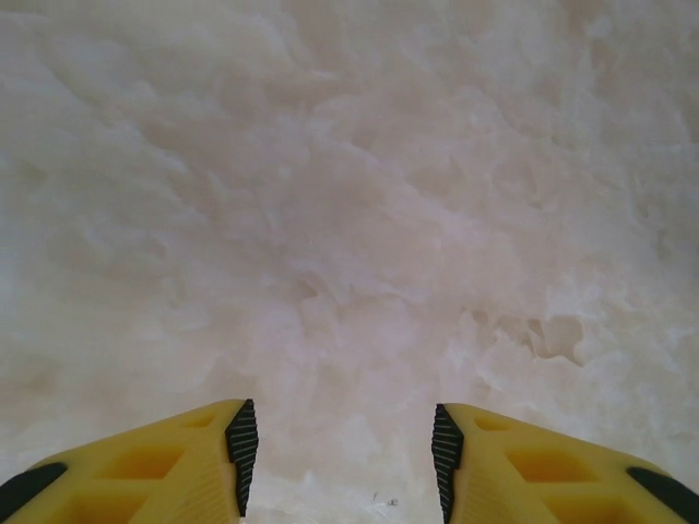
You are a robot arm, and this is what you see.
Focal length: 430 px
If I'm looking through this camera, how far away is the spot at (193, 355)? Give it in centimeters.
Approx. 18.3 cm.
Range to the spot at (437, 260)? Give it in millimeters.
Approx. 224 mm.
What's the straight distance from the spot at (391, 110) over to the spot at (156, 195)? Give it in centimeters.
Approx. 12.4 cm.
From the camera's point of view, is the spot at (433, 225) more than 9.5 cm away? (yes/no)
Yes.
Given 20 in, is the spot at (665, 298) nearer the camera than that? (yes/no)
Yes.
